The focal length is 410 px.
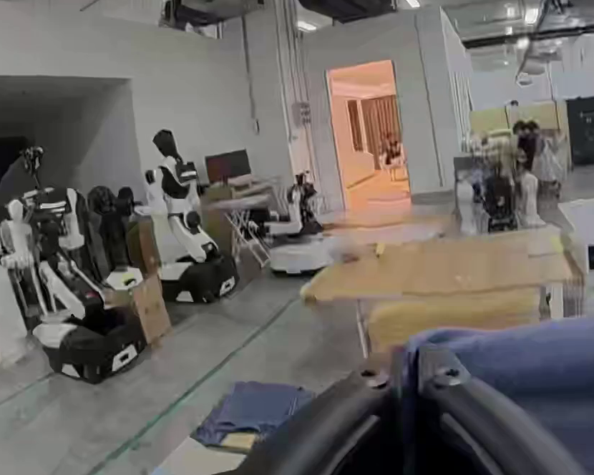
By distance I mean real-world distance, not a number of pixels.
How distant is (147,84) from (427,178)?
4228 millimetres

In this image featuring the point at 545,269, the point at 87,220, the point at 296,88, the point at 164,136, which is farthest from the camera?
the point at 296,88

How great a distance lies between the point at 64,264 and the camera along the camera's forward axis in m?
2.633

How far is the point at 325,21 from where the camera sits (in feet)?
20.192

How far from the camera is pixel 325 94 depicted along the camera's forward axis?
249.34 inches

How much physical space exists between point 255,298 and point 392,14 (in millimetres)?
4739

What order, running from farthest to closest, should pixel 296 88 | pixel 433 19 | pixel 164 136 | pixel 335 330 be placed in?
pixel 296 88 → pixel 433 19 → pixel 164 136 → pixel 335 330

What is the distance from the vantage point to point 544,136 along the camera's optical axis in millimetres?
4450

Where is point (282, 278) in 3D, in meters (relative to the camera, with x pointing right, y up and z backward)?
(-0.152, -0.407, -4.071)

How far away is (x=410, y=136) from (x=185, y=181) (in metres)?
3.701

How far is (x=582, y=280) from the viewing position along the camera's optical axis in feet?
3.430

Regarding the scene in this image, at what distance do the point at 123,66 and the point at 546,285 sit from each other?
4.902m

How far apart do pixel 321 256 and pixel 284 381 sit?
70.38 inches

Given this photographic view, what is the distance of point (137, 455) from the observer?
5.734ft

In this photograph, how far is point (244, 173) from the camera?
227.76 inches

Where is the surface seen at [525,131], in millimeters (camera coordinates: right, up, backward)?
(3064, 1392, -4762)

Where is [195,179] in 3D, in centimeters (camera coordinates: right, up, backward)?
(-97.4, 51.6, -383.2)

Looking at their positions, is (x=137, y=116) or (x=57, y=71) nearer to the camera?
(x=57, y=71)

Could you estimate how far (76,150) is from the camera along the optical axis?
5221 mm

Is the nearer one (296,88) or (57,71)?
(57,71)

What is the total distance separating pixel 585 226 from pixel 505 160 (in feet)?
4.499

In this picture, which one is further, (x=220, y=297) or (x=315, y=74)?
(x=315, y=74)

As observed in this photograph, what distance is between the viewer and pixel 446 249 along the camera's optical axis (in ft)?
5.386
